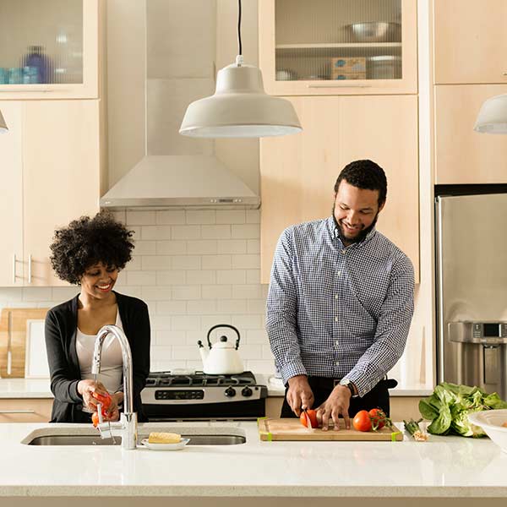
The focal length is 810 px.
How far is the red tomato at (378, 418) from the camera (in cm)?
245.1
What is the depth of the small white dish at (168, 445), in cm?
227.9
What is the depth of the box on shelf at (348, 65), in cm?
423.4
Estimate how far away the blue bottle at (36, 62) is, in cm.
426.2
